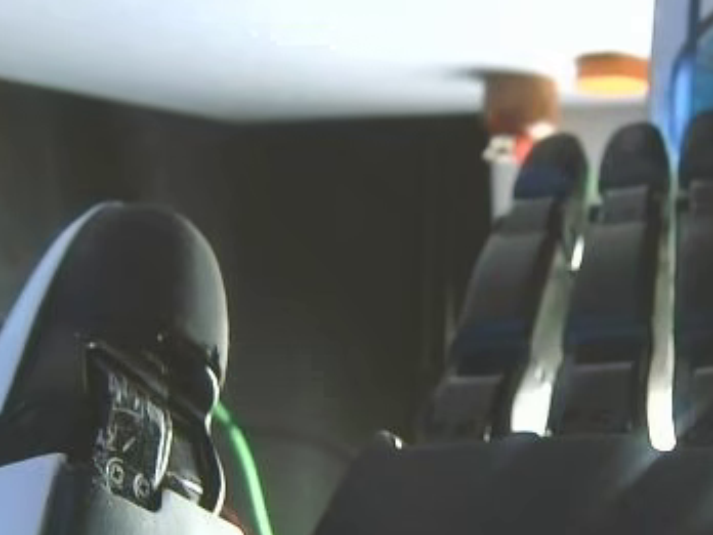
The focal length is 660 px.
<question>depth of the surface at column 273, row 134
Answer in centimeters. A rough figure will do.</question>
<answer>Maybe 88 cm.</answer>
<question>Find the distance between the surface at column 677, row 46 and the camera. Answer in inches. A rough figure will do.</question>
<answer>Roughly 8 in from the viewpoint.</answer>
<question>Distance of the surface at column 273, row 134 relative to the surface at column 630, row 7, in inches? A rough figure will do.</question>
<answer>Straight line: 24 in.</answer>
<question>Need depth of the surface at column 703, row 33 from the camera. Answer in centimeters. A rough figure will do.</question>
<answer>About 19 cm.</answer>
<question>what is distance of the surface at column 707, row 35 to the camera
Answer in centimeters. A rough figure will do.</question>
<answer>Roughly 18 cm from the viewpoint.</answer>
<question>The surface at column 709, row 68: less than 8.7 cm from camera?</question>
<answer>no</answer>
